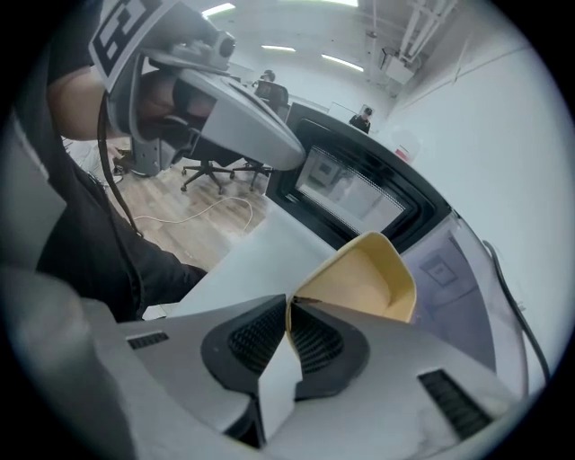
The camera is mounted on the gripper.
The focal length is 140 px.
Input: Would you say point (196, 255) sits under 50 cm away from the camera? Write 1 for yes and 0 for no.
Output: 0
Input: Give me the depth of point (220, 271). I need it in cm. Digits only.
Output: 22.3
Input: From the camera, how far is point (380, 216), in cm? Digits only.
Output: 24.8
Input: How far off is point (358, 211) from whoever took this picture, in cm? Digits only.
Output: 27.5
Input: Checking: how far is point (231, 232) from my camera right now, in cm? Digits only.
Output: 121.3
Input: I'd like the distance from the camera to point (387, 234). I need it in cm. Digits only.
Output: 25.1
